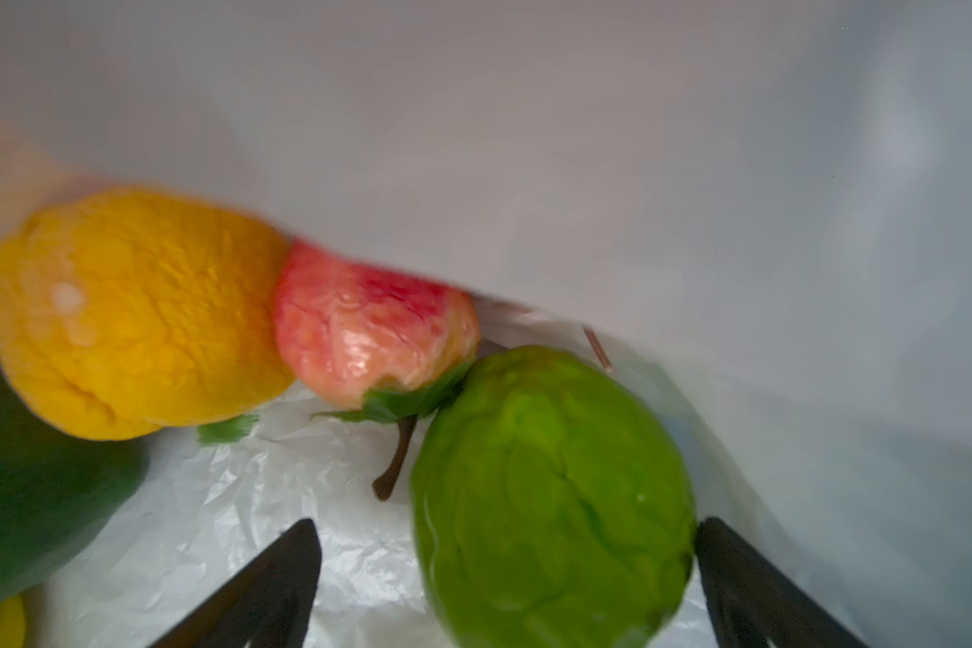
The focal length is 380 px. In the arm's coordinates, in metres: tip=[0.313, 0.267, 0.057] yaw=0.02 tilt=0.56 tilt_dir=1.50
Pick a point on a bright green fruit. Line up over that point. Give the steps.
Bright green fruit: at (552, 503)
Where the gripper would land: (512, 542)
Error right in the picture ~ 0.008 m
Error up in the picture ~ 0.013 m
Picture right, in the arm's axes = (cos(yaw), sin(yaw)) = (cos(0.02), sin(0.02)) = (1.000, 0.020)
Picture up, in the arm's axes = (-sin(yaw), cos(yaw)) = (-0.020, 1.000)
Move = error right * picture right + error up * picture up = 0.008 * (1.000, 0.020) + 0.013 * (-0.020, 1.000) = (0.008, 0.013) m
Goal = tip + move = (0.313, 0.267) + (0.008, 0.013) = (0.321, 0.280) m
Distance to move = sqrt(0.008**2 + 0.013**2) = 0.015 m
Lined up before the move (within 0.02 m)? 0.015 < 0.02, so yes
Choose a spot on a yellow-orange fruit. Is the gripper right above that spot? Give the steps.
Yellow-orange fruit: at (131, 311)
Where the gripper would land: (512, 542)
Error right in the picture ~ -0.085 m
Error up in the picture ~ 0.052 m
Picture right, in the arm's axes = (cos(yaw), sin(yaw)) = (cos(0.02), sin(0.02)) = (1.000, 0.020)
Picture up, in the arm's axes = (-sin(yaw), cos(yaw)) = (-0.020, 1.000)
Move = error right * picture right + error up * picture up = -0.085 * (1.000, 0.020) + 0.052 * (-0.020, 1.000) = (-0.086, 0.050) m
Goal = tip + move = (0.313, 0.267) + (-0.086, 0.050) = (0.227, 0.317) m
Distance to move = sqrt((-0.086)**2 + 0.050**2) = 0.099 m
Lined up (within 0.02 m)? 0.099 >= 0.02, so no
